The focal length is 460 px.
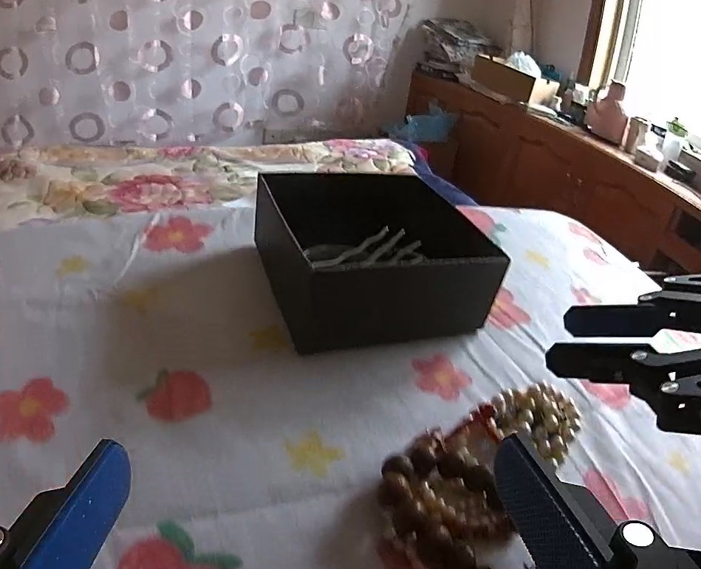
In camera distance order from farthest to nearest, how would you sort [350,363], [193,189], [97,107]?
1. [97,107]
2. [193,189]
3. [350,363]

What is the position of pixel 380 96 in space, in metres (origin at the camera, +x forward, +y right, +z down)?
(2.191, 0.167, -0.965)

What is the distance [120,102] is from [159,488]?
1999 mm

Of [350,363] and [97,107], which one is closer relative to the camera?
[350,363]

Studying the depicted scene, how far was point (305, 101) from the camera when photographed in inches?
80.91

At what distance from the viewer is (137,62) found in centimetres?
163.6

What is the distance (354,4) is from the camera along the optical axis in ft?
6.082

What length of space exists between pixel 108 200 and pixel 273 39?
131.0 cm

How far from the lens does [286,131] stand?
211.9 centimetres

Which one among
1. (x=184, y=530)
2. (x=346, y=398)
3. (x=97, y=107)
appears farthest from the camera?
(x=97, y=107)

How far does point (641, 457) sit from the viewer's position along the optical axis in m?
0.217

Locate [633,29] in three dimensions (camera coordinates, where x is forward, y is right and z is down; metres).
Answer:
(1.538, 1.312, -1.176)

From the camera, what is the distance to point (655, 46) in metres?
1.481

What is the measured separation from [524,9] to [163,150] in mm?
1796

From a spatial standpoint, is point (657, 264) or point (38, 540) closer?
point (38, 540)

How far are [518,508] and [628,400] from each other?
224 millimetres

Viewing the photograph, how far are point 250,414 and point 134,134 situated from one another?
6.544 ft

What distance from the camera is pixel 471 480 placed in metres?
0.181

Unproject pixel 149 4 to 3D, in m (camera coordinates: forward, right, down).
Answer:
(1.513, -0.809, -1.200)

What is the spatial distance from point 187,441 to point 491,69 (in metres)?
1.994

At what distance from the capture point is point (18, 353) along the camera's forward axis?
0.203 m

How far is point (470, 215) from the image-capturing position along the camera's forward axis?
45.5 centimetres

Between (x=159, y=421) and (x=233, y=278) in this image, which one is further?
(x=233, y=278)
